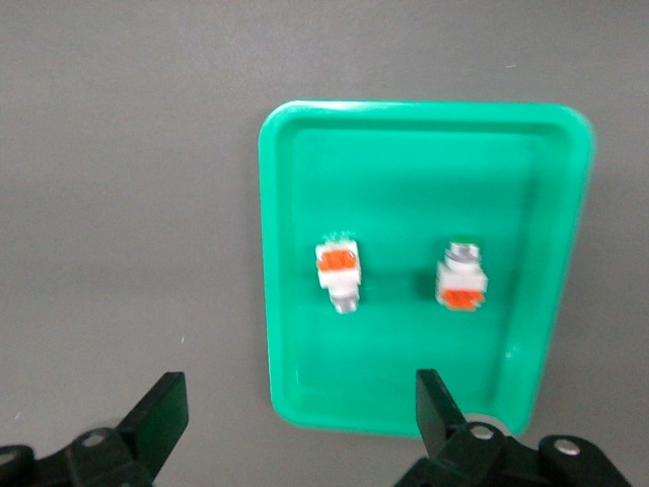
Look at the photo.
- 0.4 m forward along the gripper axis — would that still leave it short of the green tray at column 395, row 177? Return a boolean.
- false
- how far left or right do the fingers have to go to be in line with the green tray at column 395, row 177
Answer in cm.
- right: 7.1 cm
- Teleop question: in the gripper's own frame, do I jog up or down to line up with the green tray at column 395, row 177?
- up
